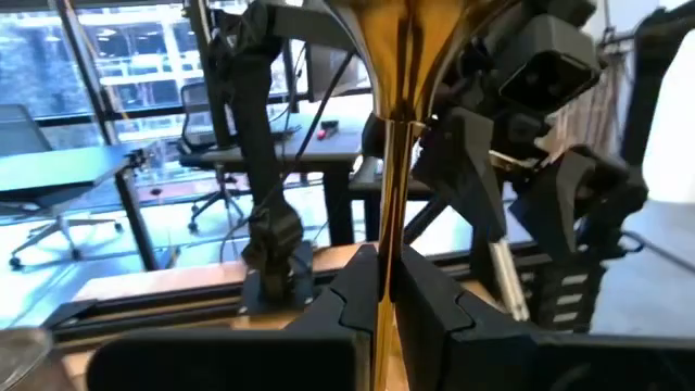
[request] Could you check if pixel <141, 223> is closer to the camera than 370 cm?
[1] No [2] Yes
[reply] 2
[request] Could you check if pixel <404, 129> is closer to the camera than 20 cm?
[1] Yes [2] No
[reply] 1
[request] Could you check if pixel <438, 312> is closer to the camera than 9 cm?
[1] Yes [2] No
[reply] 1
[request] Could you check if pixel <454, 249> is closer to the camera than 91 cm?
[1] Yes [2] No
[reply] 1
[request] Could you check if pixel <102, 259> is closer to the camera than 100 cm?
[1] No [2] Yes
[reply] 1
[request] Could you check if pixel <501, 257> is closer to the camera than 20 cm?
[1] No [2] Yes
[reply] 1
